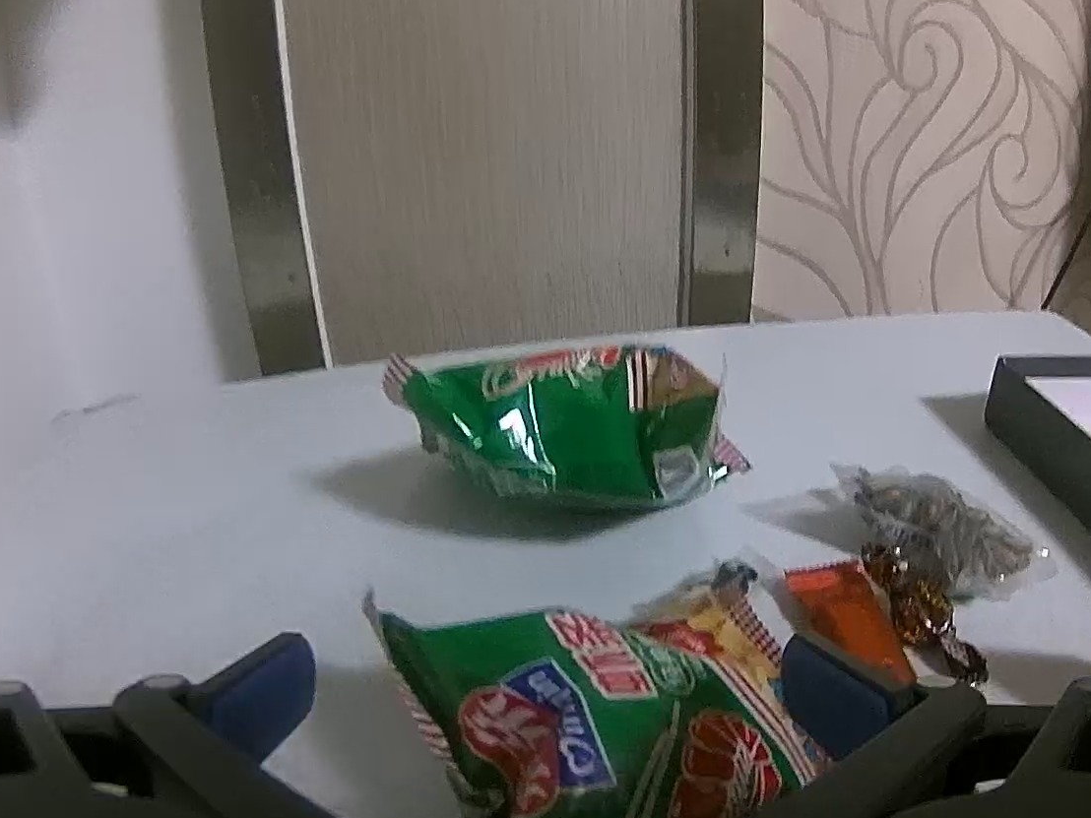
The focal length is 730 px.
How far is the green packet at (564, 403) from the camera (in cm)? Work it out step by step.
Real size: about 5.6 cm
Edge pixels: (562, 349), (570, 503)
Apparent size = sqrt((570 - 562)^2 + (503 - 349)^2) = 154 px
Depth = focal length * real size / apparent size = 730 * 5.6 / 154 = 26.5 cm
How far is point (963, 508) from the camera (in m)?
0.256
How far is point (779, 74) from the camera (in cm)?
51.1
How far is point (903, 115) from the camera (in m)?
0.539
